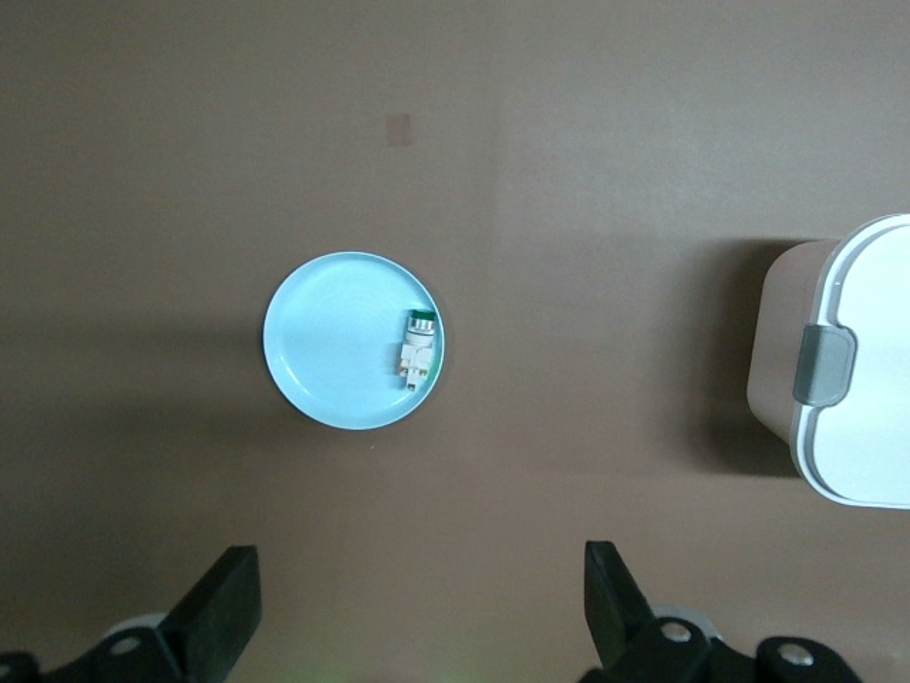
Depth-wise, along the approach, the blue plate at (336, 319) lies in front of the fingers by 41 cm.
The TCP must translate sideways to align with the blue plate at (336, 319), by 12 cm to the left.
